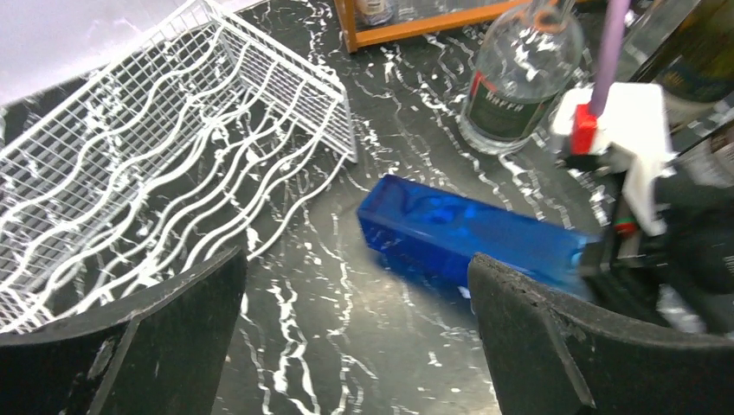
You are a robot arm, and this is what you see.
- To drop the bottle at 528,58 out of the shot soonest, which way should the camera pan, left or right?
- left
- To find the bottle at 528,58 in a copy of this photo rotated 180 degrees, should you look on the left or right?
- left
